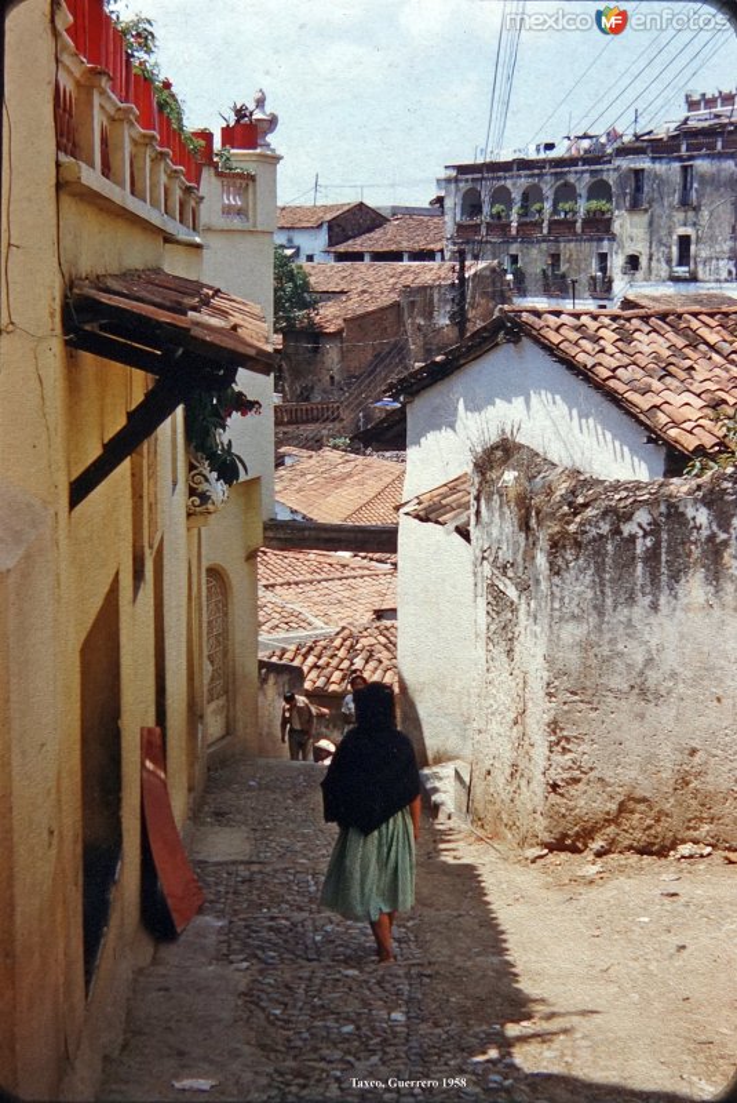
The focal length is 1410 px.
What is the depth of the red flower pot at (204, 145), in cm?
1503.9
